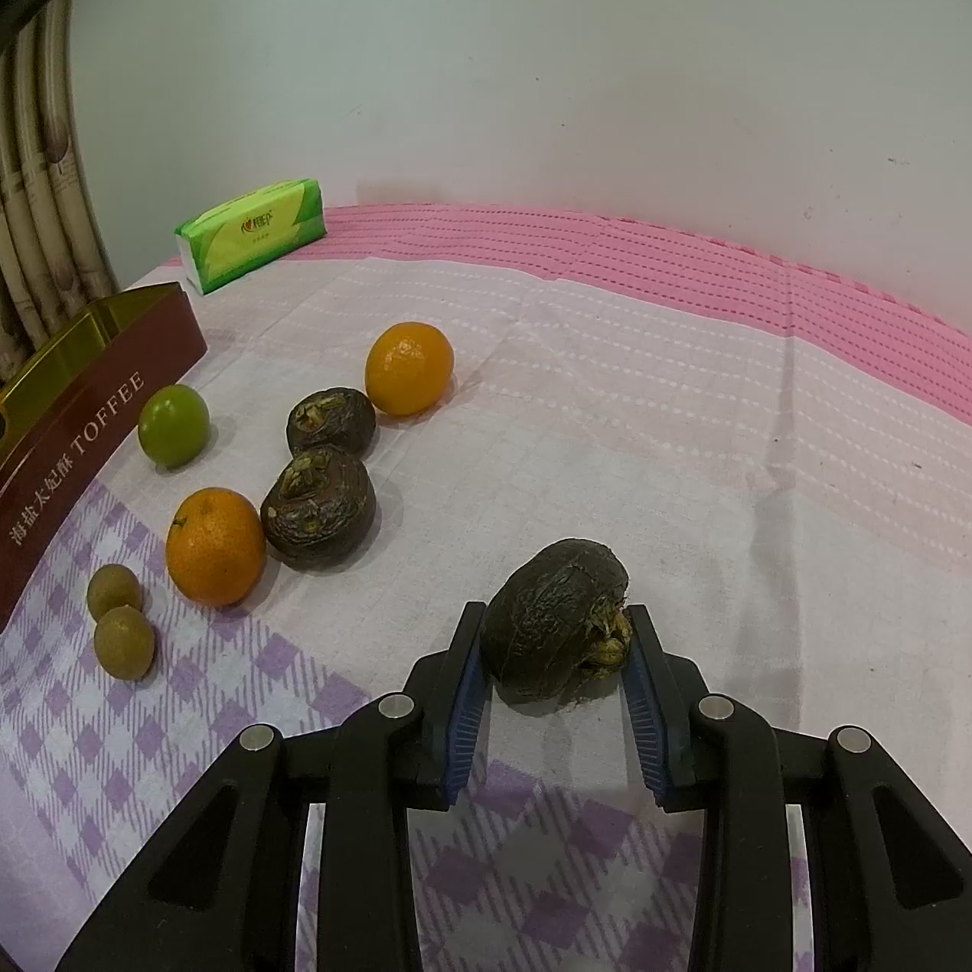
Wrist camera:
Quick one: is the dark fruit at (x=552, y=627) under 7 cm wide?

Yes

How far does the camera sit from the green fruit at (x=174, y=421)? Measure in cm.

Roughly 15.4 cm

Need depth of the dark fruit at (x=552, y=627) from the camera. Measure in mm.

Roughly 97 mm

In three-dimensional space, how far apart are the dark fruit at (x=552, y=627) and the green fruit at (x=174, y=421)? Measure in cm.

Roughly 18.2 cm

